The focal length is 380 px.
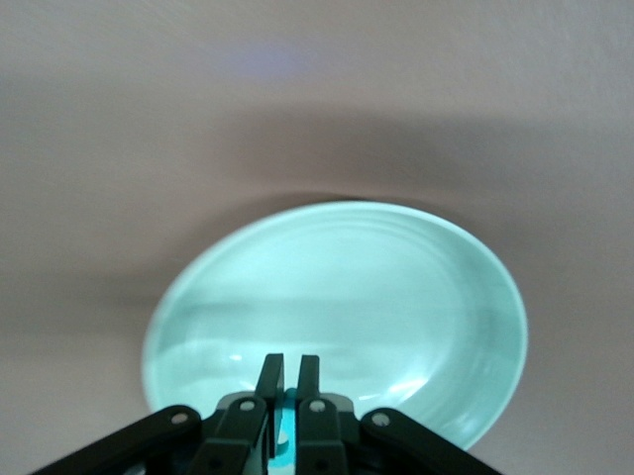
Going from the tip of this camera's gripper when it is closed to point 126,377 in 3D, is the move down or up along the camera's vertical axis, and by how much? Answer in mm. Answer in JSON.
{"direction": "down", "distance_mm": 21}

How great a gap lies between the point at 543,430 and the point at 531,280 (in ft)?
0.422

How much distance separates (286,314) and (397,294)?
0.198ft

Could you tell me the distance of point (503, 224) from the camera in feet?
0.658

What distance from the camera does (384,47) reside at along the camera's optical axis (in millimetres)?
163

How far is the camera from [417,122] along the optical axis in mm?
176

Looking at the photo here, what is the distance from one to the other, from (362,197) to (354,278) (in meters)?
0.042

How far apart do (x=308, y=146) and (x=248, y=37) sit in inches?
2.02

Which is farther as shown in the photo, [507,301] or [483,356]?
[483,356]

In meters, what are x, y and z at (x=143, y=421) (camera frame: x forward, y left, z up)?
(0.109, 0.051, -0.052)

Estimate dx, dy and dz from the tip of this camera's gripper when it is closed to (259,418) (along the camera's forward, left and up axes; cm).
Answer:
(-5.1, 0.7, 0.7)

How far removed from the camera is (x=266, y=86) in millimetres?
165

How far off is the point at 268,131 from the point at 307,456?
0.431 ft

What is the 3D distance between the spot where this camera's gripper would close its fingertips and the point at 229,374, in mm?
69

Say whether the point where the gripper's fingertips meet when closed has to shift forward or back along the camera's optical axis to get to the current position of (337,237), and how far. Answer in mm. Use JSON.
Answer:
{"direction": "forward", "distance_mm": 23}

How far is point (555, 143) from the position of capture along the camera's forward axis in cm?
18.6

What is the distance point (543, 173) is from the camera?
0.628ft

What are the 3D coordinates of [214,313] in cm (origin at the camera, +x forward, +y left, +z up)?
(19.7, 5.4, -3.8)

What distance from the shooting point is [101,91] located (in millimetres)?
160

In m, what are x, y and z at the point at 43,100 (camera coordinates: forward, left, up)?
(0.160, 0.116, 0.058)

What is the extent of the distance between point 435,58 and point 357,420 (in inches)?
5.83

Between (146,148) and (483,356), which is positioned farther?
(483,356)

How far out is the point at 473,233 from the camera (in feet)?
0.660

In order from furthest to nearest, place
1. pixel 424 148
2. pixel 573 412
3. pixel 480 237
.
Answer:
1. pixel 573 412
2. pixel 480 237
3. pixel 424 148

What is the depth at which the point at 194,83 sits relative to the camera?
16.2 centimetres

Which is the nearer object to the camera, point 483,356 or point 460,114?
point 460,114

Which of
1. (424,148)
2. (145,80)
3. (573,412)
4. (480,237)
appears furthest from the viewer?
(573,412)
